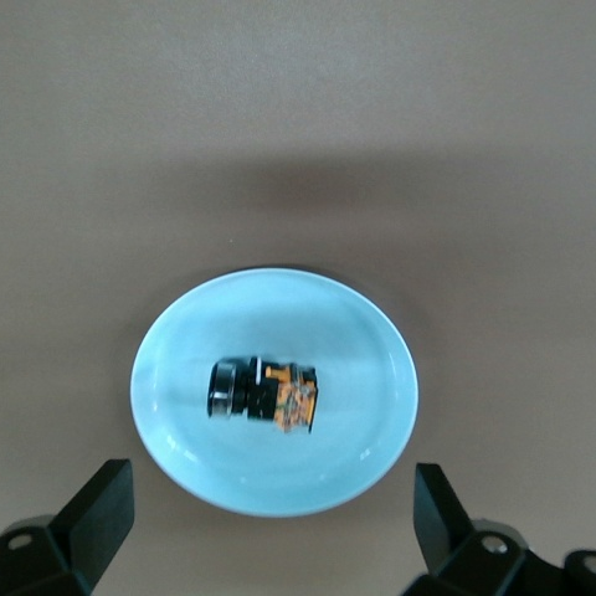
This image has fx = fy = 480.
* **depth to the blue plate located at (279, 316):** 30.3 centimetres
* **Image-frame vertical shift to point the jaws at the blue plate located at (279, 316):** up
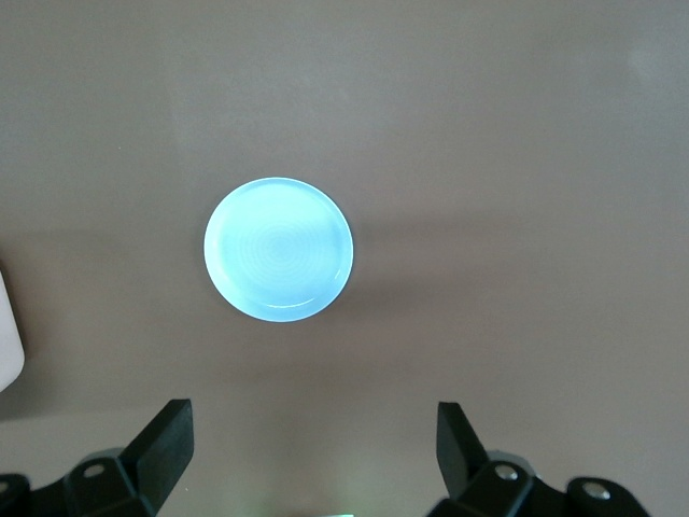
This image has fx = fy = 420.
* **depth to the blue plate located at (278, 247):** 52.8 centimetres
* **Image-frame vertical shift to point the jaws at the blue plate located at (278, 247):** up
